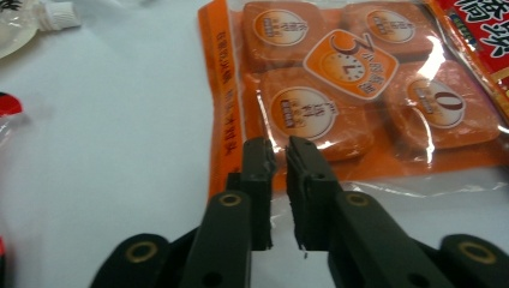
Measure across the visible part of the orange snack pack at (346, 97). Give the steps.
Physical span: about 18.6 cm
Endpoints: (213, 97), (495, 97)
Span in the image = 495 - 213 = 282 px
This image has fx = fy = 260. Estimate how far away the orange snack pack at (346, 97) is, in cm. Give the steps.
Distance from the camera = focal length * physical span / span in the image = 260 * 18.6 / 282 = 17.1 cm
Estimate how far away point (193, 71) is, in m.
0.191
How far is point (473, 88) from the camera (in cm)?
16.5
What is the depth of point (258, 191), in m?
0.078
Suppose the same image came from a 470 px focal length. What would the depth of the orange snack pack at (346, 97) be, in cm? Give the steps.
Distance from the camera = focal length * physical span / span in the image = 470 * 18.6 / 282 = 31.0 cm
